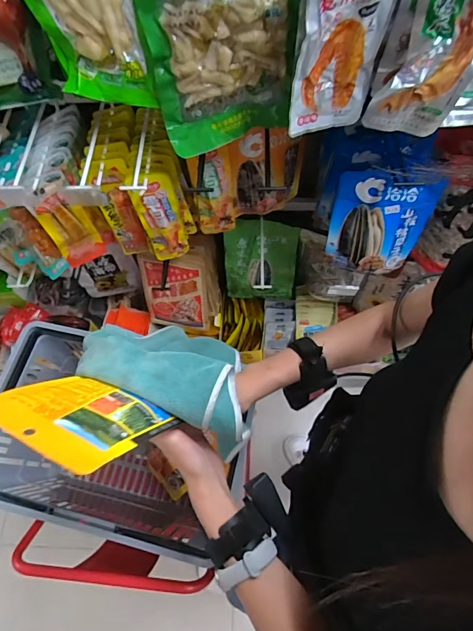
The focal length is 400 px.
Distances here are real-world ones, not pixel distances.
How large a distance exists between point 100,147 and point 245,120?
0.818ft

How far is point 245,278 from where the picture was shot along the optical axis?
3.488ft

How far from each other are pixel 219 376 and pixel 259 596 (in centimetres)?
20.6

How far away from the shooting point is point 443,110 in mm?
430

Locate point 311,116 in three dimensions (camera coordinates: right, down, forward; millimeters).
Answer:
(88, -234, 466)

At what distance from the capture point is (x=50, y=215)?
2.273 ft

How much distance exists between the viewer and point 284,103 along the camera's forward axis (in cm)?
53.4

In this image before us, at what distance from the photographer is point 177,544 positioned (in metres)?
0.563

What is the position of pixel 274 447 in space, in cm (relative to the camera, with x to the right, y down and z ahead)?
(15.7, 54.2, 162.6)

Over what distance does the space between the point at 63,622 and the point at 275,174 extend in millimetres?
1919

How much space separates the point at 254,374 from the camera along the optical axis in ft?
1.596

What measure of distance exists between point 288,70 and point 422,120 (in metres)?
0.179

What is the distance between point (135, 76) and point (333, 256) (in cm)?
43.2

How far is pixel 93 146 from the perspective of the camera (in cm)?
64.1

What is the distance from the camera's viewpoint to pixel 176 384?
0.409 meters

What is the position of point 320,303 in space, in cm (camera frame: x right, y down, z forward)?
(25.6, -3.6, 120.8)

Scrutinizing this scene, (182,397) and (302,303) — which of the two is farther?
(302,303)

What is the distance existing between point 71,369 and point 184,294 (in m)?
0.323

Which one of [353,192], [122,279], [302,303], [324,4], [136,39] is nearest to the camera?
[324,4]

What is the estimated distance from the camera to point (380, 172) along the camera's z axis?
593 mm

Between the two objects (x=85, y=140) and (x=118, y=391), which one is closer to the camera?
(x=118, y=391)

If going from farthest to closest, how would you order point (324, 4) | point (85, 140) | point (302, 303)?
point (302, 303) > point (85, 140) > point (324, 4)

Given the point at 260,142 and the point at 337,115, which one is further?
the point at 260,142
